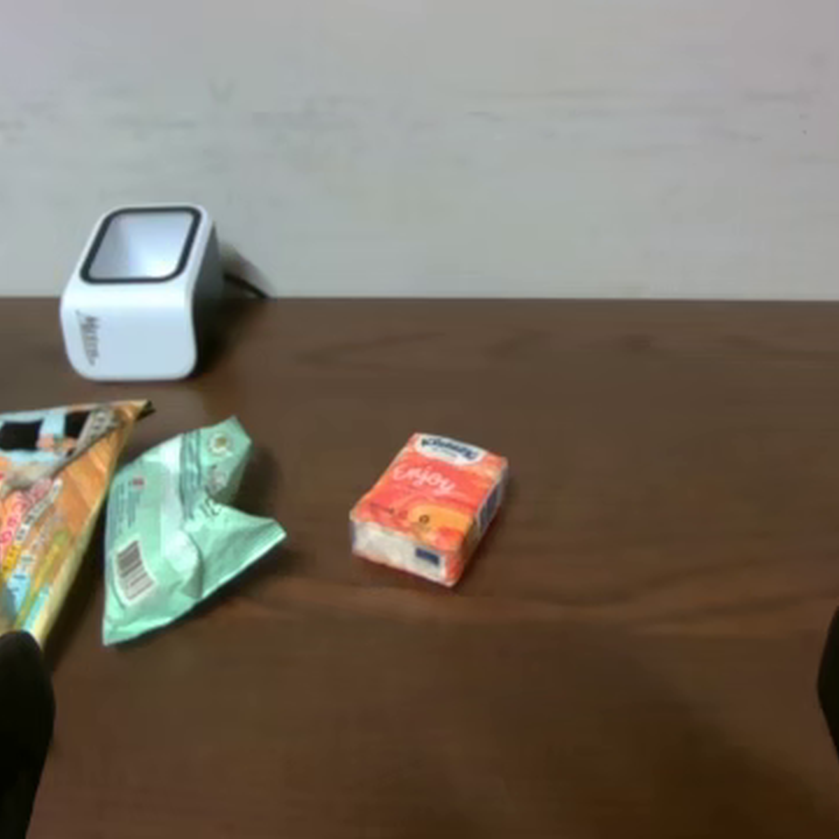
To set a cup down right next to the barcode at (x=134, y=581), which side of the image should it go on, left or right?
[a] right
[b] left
b
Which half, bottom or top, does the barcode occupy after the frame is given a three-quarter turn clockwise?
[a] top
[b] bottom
b
